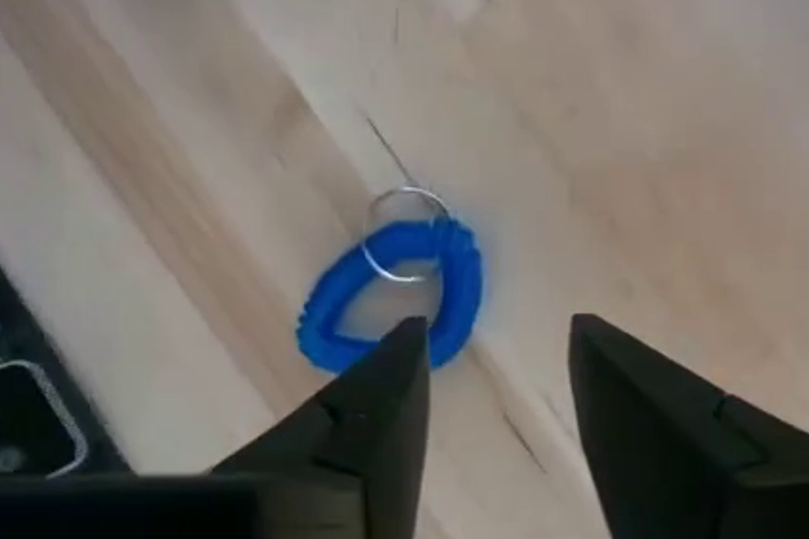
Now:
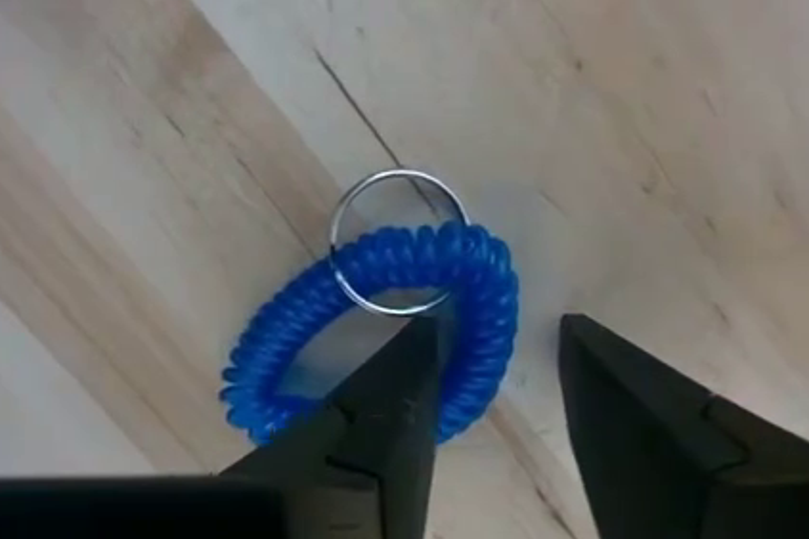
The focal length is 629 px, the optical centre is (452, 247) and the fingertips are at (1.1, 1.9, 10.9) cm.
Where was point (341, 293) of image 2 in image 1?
[370, 267]
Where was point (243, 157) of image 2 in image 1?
[317, 179]
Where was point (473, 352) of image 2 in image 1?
[454, 306]
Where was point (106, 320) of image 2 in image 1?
[226, 279]
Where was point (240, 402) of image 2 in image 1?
[308, 338]
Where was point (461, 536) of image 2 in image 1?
[455, 452]
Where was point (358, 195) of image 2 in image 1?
[383, 202]
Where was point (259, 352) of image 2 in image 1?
[321, 305]
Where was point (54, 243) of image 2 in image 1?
[200, 228]
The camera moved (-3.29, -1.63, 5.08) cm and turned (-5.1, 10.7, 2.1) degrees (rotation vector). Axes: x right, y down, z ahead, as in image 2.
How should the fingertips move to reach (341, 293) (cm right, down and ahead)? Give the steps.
Match in image 1: (370, 267)
Lens distortion: small
Corrected for the turn = (370, 267) rotated by (5.1, -10.7, -2.1) degrees = (246, 216)
Shift in x = 246 - 341 = -95 px
Pixels from centre = 246 - 452 = -206 px
Depth = (focal length × move right - pixels from centre × move ahead) / shift = (629 × (-3.29) - (-206) × 5.08) / (-95) = (-2069.41 - (-1046.48)) / (-95) = -1022.93 / (-95) = 10.8 cm
Right of the camera = (x - centre x) × depth / focal length = (341 - 452) × 10.8 / 629 = -1.9 cm
Down from the camera = (y - centre y) × depth / focal length = (293 - 247) × 10.8 / 629 = 0.8 cm
From the fingertips = (right, down, depth) - fingertips = (-1.9, 0.8, 10.8) - (1.1, 1.9, 10.9) = (-3.0, -1.1, -0.1) cm
Between the fingers? maybe
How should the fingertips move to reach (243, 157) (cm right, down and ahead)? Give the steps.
Match in image 1: (317, 179)
Lens distortion: small
Corrected for the turn = (317, 179) rotated by (5.1, -10.7, -2.1) degrees = (181, 123)
Shift in x = 181 - 243 = -62 px
Pixels from centre = 181 - 452 = -271 px
Depth = (focal length × move right - pixels from centre × move ahead) / shift = (629 × (-3.29) - (-271) × 5.08) / (-62) = (-2069.41 - (-1376.68)) / (-62) = -692.73 / (-62) = 11.2 cm
Right of the camera = (x - centre x) × depth / focal length = (243 - 452) × 11.2 / 629 = -3.7 cm
Down from the camera = (y - centre y) × depth / focal length = (157 - 247) × 11.2 / 629 = -1.6 cm
From the fingertips = (right, down, depth) - fingertips = (-3.7, -1.6, 11.2) - (1.1, 1.9, 10.9) = (-4.8, -3.5, 0.3) cm
Between the fingers? no
